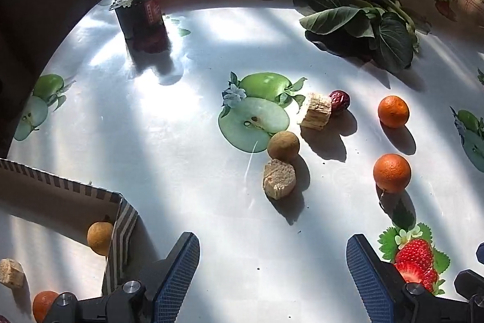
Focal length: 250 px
<question>Given that the round brown fruit at (282, 145) won't move, must the dark jar go left or right to reach it?</question>
<answer>Right.</answer>
<question>To land on the striped box at (122, 224), should the dark jar move up or down on screen?</question>
<answer>Down.</answer>
<question>Toward the striped box at (122, 224): must the round brown fruit at (282, 145) shift left or right in the frame?</question>
<answer>Left.</answer>
<question>In this photo, with respect to the dark jar, does the dark red date appear left or right?</question>
<answer>Right.</answer>
